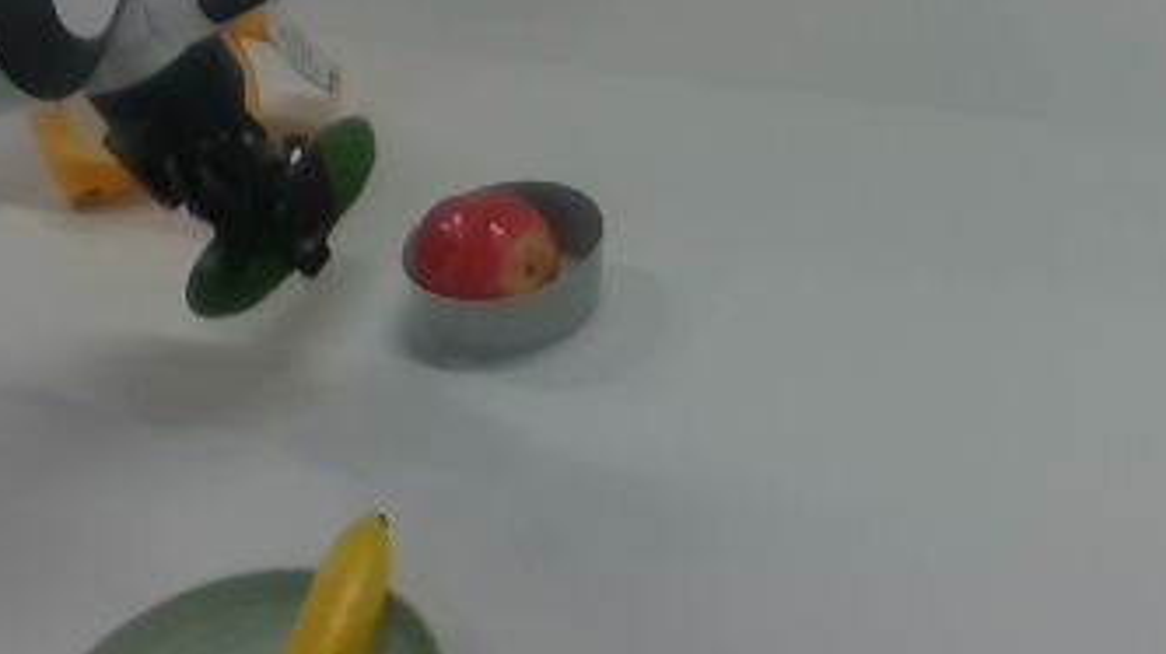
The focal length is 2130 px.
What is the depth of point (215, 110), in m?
1.082
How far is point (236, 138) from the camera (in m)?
1.096
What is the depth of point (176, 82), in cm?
106.0
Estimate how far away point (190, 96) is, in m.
1.068
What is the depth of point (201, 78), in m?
1.071
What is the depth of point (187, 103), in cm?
106.9
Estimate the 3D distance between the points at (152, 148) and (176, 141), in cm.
1.4
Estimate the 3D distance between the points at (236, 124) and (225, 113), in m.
0.010
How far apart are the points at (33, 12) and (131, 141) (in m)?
0.185
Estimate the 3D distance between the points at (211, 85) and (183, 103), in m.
0.018
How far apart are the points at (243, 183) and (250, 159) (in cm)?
2.7
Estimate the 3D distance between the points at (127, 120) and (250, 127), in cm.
6.6
